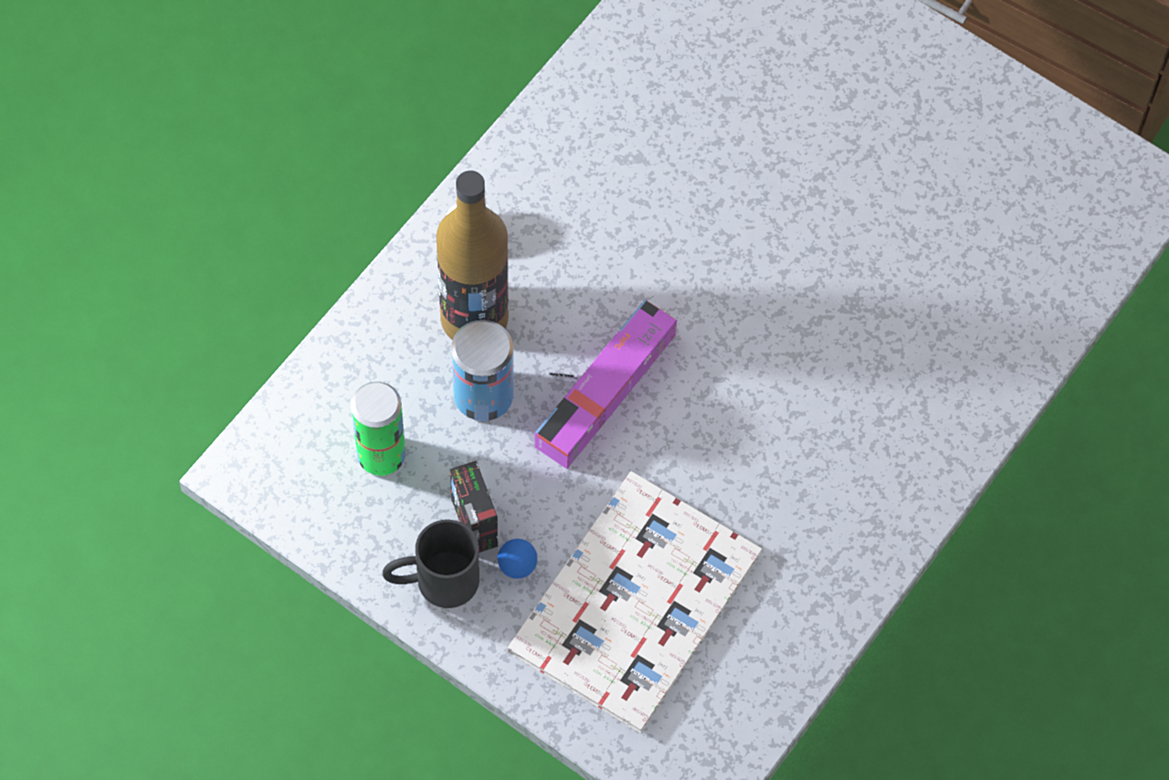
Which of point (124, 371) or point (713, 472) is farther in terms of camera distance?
point (124, 371)

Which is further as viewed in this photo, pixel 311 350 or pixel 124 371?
pixel 124 371

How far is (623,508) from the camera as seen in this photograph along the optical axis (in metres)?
3.247

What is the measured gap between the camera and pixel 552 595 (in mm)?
3203

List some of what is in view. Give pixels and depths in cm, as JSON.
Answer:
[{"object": "box", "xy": [474, 504], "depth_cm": 316.9}]

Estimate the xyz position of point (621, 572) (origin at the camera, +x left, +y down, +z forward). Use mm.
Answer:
(-39, 194, 3215)

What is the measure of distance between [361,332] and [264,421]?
0.490 ft

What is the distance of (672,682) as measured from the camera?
10.418ft

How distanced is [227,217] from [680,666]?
4.031 ft

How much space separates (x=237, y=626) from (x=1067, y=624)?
106.3cm

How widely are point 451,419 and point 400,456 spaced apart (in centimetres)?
8.4

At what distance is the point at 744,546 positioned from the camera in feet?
10.600

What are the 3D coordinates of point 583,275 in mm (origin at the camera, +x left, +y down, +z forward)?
(2, -128, 3384)

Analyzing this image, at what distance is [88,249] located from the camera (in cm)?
408.9

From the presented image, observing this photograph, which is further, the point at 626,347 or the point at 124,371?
the point at 124,371

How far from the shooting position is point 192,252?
161.03 inches

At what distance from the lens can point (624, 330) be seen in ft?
10.862

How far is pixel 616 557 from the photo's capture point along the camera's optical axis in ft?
10.573
